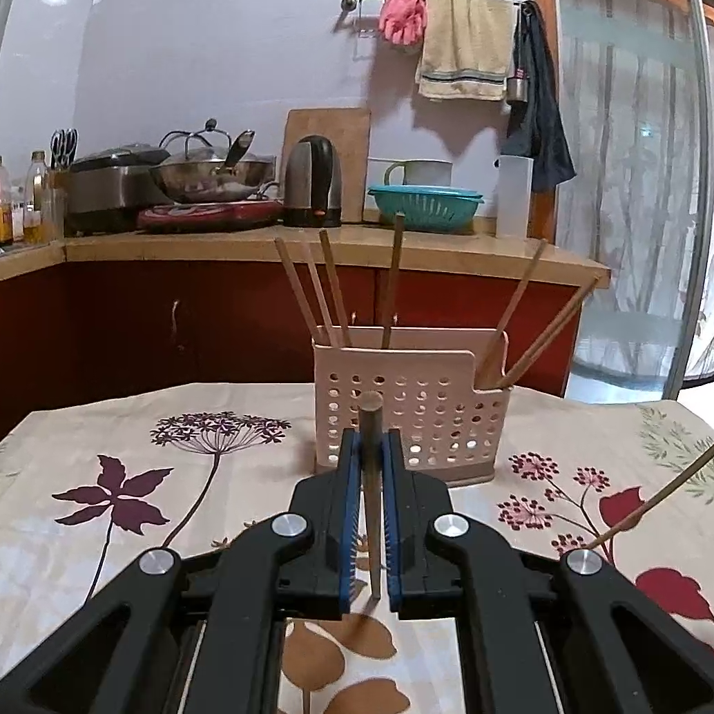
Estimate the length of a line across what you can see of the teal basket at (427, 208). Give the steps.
True size ≈ 24.1 cm
Opposite edges: (376, 204), (475, 212)
Size in the image = sqrt((475 - 376)^2 + (212 - 204)^2) = 99 px
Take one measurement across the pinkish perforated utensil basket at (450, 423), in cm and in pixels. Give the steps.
True size ≈ 17.6 cm
Opposite edges: (315, 404), (506, 407)
Size in the image = sqrt((506 - 315)^2 + (407 - 404)^2) = 191 px
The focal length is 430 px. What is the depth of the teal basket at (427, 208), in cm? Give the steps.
Depth = focal length * true size / size in the image = 430 * 24.1 / 99 = 104.7 cm
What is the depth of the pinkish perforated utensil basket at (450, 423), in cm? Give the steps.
Depth = focal length * true size / size in the image = 430 * 17.6 / 191 = 39.6 cm
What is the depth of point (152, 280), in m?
0.773
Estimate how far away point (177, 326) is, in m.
0.799
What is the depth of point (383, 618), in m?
0.250
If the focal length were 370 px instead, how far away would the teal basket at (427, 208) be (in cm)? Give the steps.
Depth = focal length * true size / size in the image = 370 * 24.1 / 99 = 90.1 cm
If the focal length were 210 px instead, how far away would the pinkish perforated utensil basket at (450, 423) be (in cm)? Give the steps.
Depth = focal length * true size / size in the image = 210 * 17.6 / 191 = 19.4 cm
